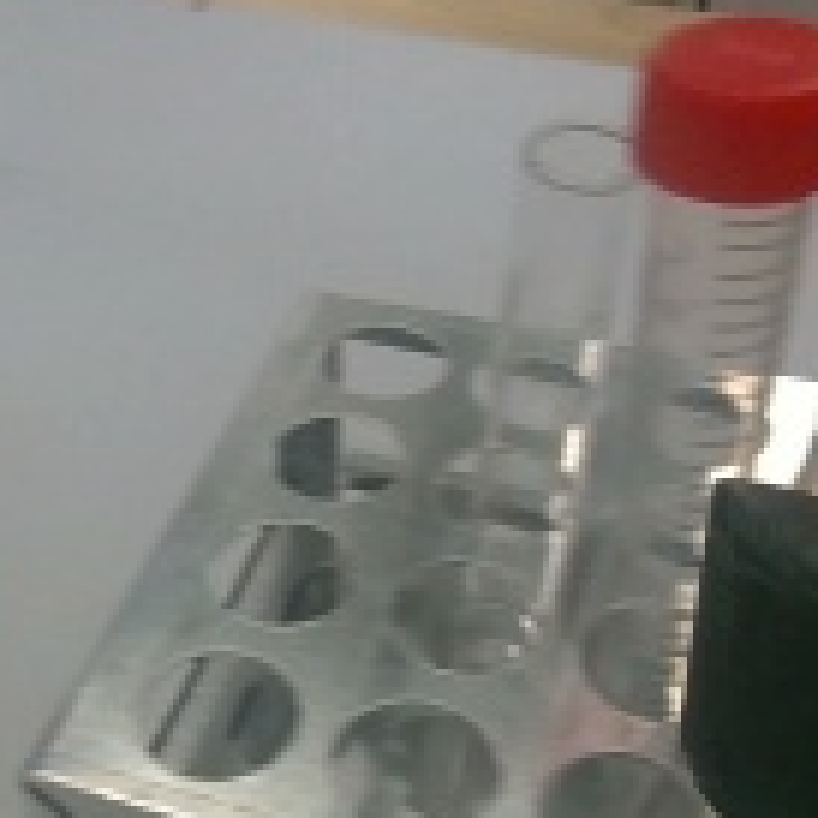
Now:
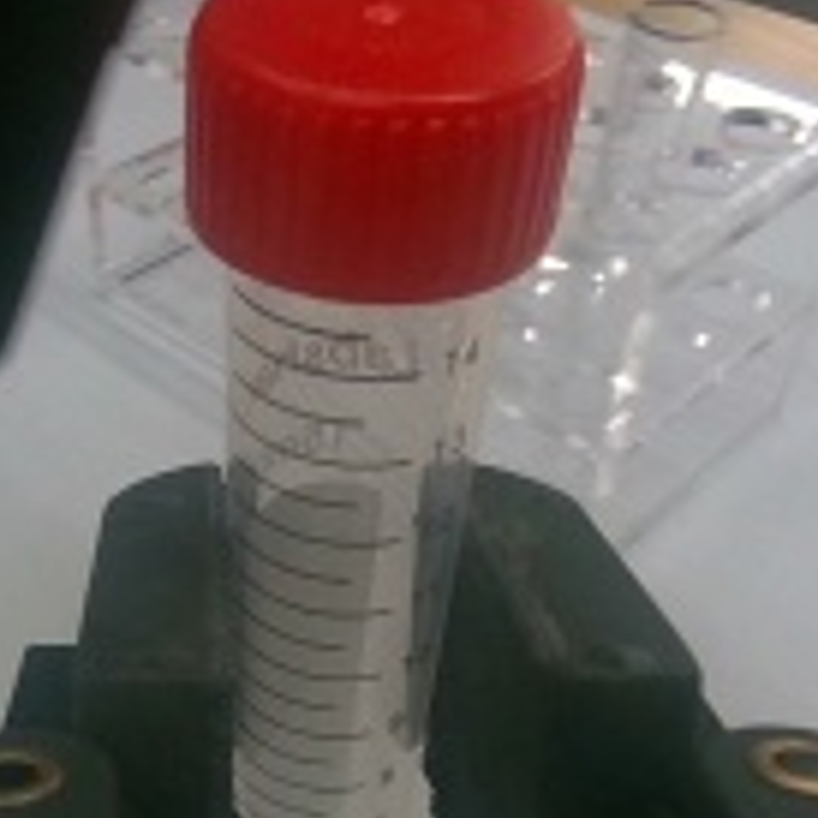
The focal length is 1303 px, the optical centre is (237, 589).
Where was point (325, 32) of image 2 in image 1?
moved
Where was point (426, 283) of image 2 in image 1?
moved
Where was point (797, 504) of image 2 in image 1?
out of view
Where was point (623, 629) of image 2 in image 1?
on the gripper
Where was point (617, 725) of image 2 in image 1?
on the gripper
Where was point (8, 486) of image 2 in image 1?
out of view
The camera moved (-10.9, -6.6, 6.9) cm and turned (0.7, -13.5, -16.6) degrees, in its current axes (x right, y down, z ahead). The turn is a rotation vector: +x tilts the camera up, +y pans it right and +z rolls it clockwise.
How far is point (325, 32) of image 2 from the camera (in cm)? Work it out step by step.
Match in image 1: it moved, so can't triangulate
Estimated depth ≈ 5.8 cm
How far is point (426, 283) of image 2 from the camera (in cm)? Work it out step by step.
Match in image 1: it moved, so can't triangulate
Estimated depth ≈ 6.0 cm
